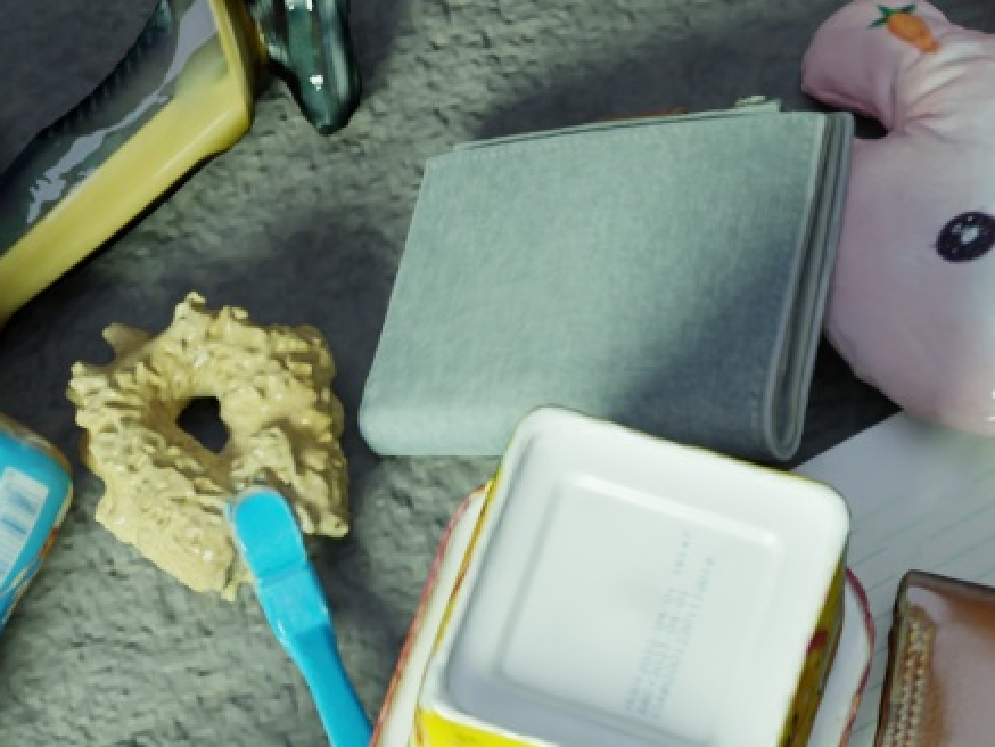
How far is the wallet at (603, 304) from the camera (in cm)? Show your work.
Endpoints: (394, 279), (831, 279)
Actual size ≈ 12.3 cm
Size in the image = 831 − 394 = 437 px
Focal length ≈ 2090 px
Distance = focal length × actual size / size in the image = 2090 × 12.3 / 437 = 58.8 cm
